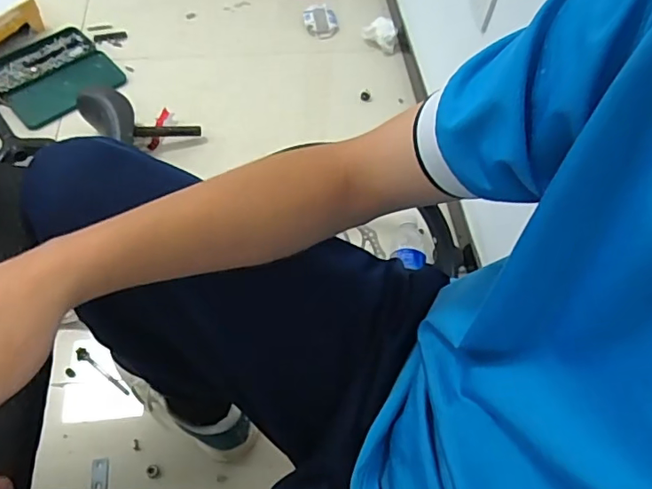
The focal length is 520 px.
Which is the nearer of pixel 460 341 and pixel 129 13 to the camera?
pixel 460 341

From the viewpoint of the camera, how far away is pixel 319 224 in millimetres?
378

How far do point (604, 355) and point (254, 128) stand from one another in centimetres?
96.8

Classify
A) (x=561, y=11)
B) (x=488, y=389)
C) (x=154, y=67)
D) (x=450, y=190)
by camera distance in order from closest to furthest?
(x=561, y=11), (x=450, y=190), (x=488, y=389), (x=154, y=67)

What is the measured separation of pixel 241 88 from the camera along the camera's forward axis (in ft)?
3.892

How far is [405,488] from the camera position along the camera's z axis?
388 mm

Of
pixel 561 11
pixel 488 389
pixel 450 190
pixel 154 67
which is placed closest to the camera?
pixel 561 11

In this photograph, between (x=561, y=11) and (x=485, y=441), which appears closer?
(x=561, y=11)

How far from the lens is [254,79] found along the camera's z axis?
1201 millimetres

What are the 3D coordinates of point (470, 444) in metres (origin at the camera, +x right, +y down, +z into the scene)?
(0.099, 0.138, 0.363)

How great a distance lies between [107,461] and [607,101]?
2.518ft

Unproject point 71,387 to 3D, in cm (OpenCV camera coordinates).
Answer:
(-40.7, 22.8, 80.5)

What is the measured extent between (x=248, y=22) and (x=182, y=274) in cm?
115.9

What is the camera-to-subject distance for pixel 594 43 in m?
0.251

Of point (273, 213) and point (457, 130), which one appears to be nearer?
point (457, 130)

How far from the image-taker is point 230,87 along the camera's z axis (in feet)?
3.877

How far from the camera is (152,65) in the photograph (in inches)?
47.94

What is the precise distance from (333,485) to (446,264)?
59.0cm

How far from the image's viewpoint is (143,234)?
0.969 ft

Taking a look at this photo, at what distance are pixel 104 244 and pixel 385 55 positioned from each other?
1111 millimetres

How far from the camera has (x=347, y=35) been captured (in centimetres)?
130.4

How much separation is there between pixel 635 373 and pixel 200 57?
1.173 meters

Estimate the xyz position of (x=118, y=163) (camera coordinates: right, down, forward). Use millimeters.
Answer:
(-167, -65, 409)
